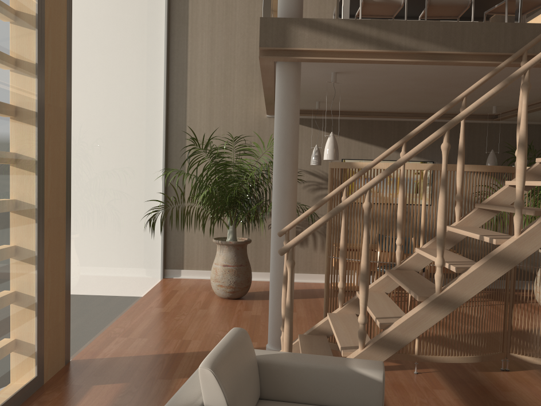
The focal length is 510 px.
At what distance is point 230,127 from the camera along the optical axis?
7.33m

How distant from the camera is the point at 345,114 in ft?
23.8

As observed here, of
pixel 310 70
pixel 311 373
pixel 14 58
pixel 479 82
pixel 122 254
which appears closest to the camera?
pixel 311 373

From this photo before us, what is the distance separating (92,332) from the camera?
454cm

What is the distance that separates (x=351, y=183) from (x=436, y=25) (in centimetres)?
135

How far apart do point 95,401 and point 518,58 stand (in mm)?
3897

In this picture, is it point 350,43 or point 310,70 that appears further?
point 310,70

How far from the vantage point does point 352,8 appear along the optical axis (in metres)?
5.68

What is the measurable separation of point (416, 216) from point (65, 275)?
5091mm

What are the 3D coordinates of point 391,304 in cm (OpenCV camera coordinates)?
(81, 68, 340)

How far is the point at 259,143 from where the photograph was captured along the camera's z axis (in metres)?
7.34

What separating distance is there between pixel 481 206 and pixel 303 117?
4.01m

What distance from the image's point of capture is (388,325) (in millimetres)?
2925

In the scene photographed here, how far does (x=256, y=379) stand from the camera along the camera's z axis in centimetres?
247

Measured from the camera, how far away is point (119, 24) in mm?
5083

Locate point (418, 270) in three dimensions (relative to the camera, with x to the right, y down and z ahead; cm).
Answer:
(110, 50, 377)

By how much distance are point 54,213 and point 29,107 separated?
0.79 m

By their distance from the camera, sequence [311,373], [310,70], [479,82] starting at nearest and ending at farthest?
1. [311,373]
2. [479,82]
3. [310,70]

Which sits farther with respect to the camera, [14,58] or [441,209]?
[14,58]

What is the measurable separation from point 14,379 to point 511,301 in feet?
12.0

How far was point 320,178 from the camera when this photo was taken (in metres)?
7.35

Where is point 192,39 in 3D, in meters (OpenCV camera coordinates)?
(-1.11, -2.33, 7.28)

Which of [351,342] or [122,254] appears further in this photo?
[122,254]
